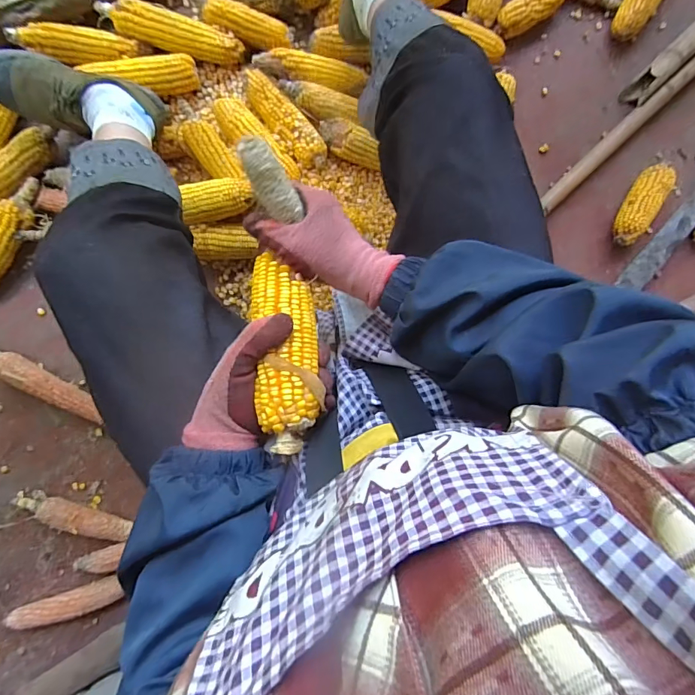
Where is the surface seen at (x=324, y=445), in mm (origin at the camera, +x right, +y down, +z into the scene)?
(-19, 79, 356)

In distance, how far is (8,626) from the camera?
70.3cm

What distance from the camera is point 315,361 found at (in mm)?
351

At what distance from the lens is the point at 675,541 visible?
13.7 cm

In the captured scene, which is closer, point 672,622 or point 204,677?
point 672,622

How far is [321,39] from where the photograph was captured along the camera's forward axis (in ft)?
2.314

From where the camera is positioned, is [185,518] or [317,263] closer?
[185,518]

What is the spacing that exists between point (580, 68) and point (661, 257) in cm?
39.0

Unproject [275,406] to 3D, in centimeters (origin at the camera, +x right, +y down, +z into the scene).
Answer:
(-5.6, 4.4, 33.2)

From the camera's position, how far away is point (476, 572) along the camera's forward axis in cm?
15.2

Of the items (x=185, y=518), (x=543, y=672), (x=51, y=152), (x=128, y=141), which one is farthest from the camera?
(x=51, y=152)

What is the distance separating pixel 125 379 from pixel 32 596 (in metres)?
0.615

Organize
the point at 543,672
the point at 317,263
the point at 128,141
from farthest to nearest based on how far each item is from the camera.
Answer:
the point at 128,141, the point at 317,263, the point at 543,672

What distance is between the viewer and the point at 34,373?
67.9cm

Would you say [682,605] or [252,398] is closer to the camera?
[682,605]

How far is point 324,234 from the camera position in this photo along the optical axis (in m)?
0.351

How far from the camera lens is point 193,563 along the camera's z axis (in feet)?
1.027

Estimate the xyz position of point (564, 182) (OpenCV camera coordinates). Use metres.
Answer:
(0.399, -0.305, 0.785)

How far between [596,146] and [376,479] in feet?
2.789

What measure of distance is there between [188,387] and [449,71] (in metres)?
0.366

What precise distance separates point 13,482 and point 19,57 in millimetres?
642

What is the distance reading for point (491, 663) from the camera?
131 millimetres

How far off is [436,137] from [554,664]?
0.380 metres
